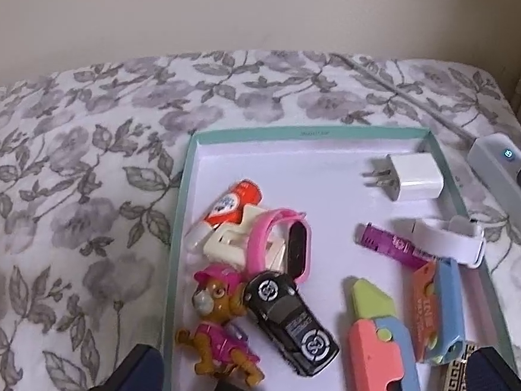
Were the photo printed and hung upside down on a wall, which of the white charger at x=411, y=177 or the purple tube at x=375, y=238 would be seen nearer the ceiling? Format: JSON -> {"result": "the purple tube"}
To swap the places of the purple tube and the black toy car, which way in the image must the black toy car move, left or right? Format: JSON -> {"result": "right"}
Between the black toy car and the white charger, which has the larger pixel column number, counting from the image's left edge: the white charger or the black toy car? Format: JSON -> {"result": "the white charger"}
